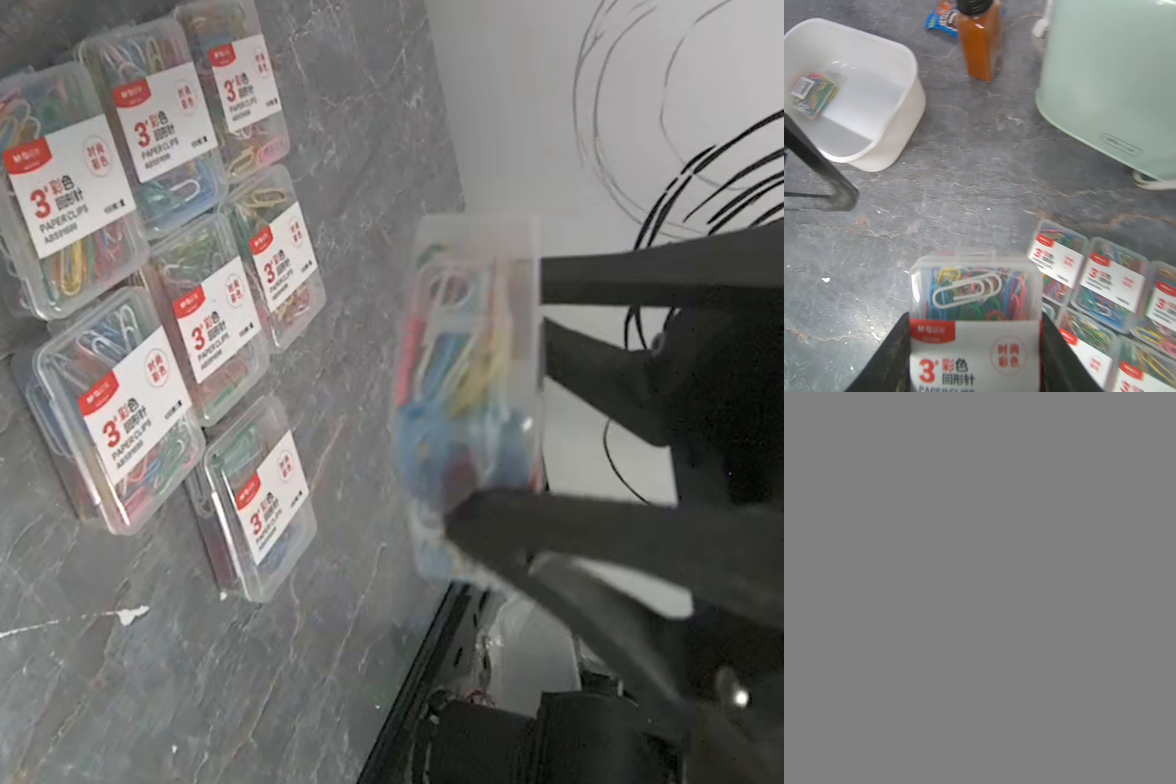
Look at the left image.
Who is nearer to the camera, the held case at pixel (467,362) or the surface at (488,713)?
The held case at pixel (467,362)
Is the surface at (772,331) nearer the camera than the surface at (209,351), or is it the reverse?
The surface at (772,331)
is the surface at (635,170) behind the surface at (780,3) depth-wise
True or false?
True
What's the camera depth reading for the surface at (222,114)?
Approximately 31.1 cm
